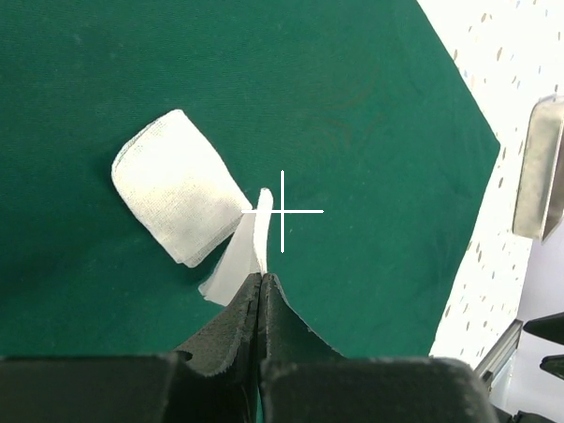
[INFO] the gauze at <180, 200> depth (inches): 6.8
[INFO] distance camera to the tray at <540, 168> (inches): 22.7
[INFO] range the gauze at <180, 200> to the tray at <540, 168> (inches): 24.3
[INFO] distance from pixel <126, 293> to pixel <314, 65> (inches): 6.6
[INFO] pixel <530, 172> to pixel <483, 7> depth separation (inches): 8.7
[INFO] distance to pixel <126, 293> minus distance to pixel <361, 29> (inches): -2.9
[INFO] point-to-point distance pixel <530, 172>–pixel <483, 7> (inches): 13.0
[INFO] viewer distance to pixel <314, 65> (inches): 8.8
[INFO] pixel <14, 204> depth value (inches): 5.3
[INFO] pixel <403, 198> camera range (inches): 13.1
